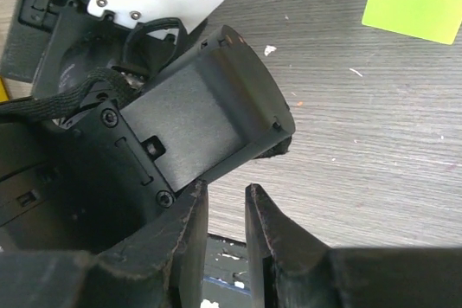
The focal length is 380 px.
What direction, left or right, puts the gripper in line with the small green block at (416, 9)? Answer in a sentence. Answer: In the photo, the small green block at (416, 9) is found to the right of the gripper.
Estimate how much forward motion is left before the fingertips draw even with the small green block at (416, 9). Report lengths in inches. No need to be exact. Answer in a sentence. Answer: Only counting the approach direction, the small green block at (416, 9) is forward of the fingertip plane by 4 inches.
